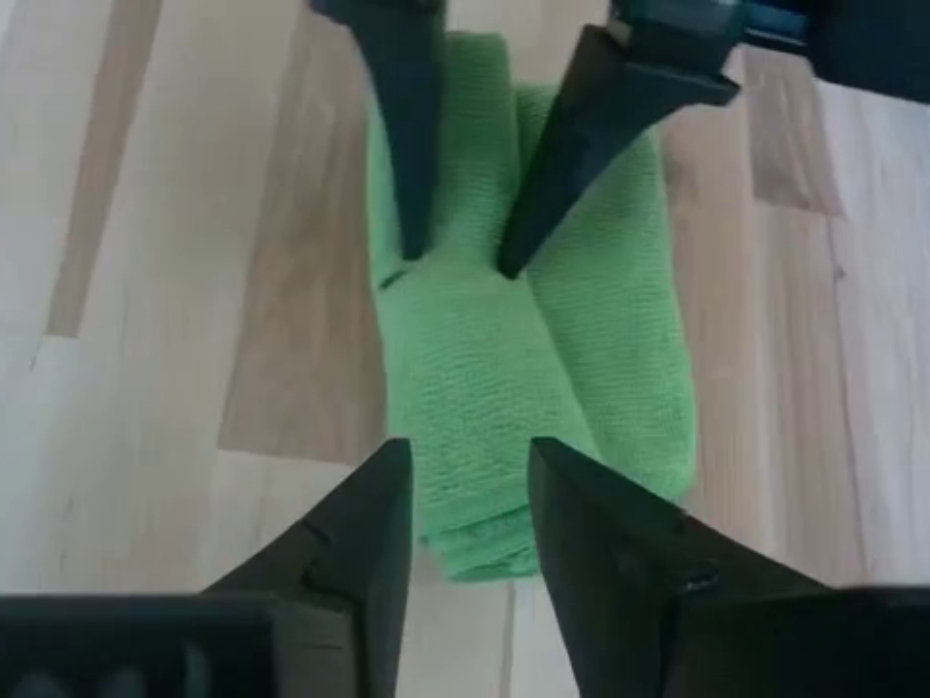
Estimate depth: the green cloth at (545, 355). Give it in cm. 19.6 centimeters
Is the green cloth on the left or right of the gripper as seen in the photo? Right
